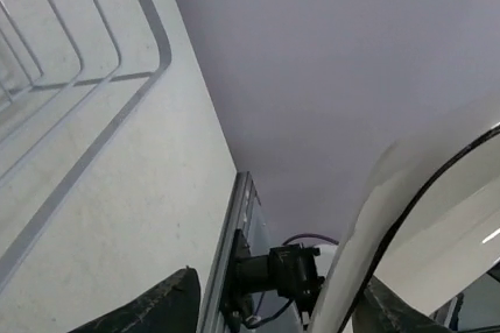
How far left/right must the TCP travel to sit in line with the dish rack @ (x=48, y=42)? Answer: left: 20.4 centimetres
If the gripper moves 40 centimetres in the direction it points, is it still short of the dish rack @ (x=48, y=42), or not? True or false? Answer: false
